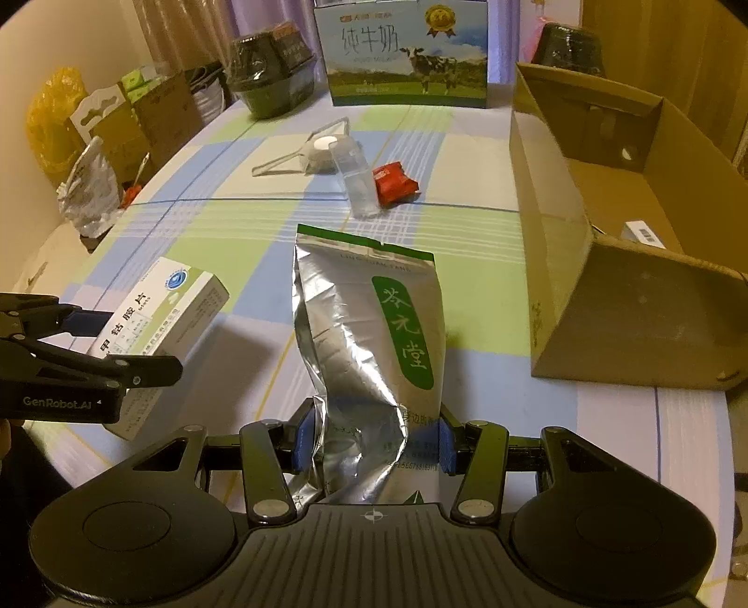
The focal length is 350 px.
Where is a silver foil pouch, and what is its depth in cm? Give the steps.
Location: (367, 298)
Endpoints: (305, 364), (443, 364)
Span in the image = 443 - 305 = 138 px
Actual span: about 5.2 cm
Distance from the camera = focal length * actual span / span in the image = 350 * 5.2 / 138 = 13.2 cm
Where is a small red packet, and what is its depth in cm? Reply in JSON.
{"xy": [393, 184], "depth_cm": 35.1}
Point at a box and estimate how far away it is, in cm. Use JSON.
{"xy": [603, 155], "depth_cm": 35.5}
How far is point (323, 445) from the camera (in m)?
0.12
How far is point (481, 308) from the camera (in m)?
0.27
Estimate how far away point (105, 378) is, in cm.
12.9
